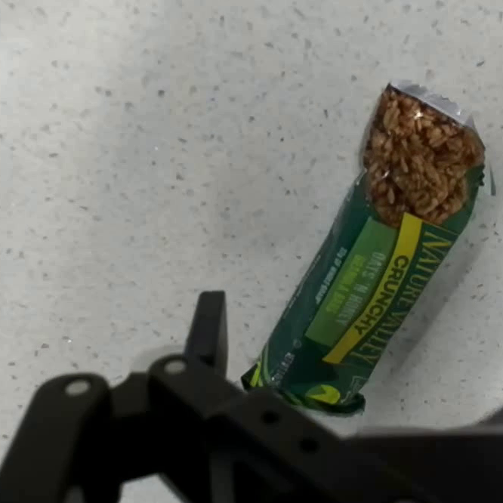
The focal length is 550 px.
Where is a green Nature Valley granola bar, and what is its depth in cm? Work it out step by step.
Position in the image: (408, 203)
Endpoints: (328, 235), (427, 283)
Span in pixels = sqrt((427 - 328)**2 + (283 - 235)**2) = 110 px
True span ~ 4.1 cm
Distance from the camera = focal length * true span / span in pixels = 550 * 4.1 / 110 = 20.5 cm
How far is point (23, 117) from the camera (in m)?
0.184
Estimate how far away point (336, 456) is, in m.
0.080
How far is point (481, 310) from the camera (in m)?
0.244
